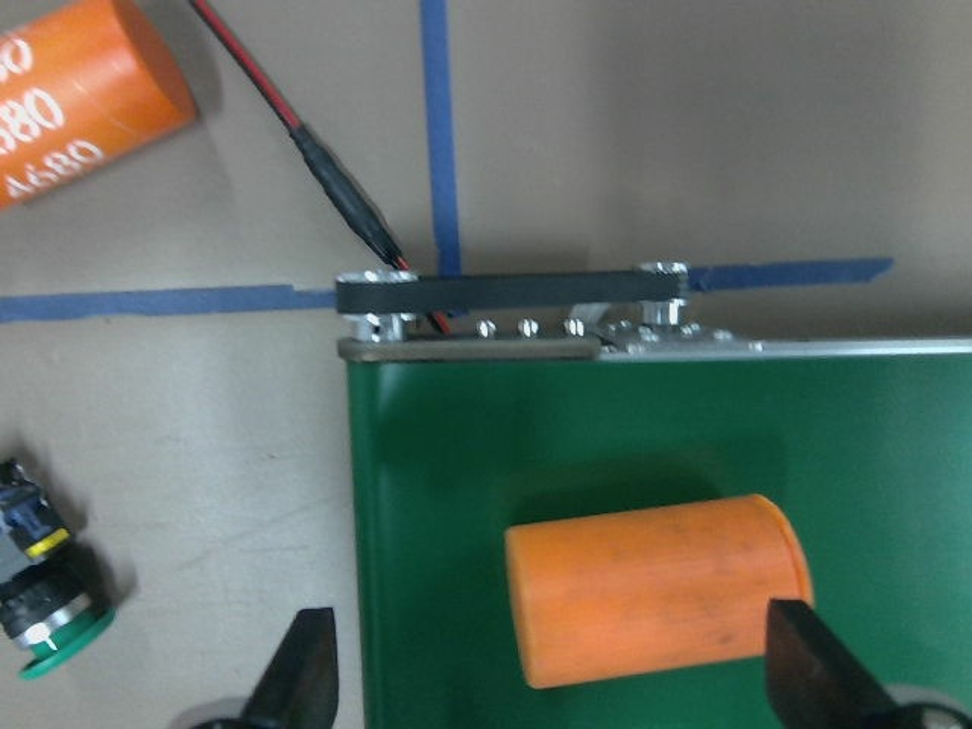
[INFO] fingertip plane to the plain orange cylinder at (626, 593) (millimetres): 45
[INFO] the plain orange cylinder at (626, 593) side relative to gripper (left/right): right
